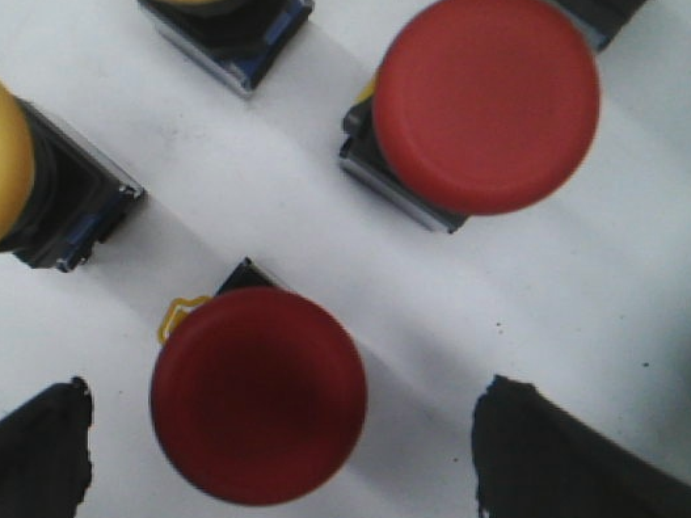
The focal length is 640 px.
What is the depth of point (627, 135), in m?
0.182
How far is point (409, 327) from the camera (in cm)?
18.5
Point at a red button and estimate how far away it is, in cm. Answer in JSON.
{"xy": [487, 102], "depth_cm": 10.8}
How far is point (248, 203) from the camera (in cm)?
18.5
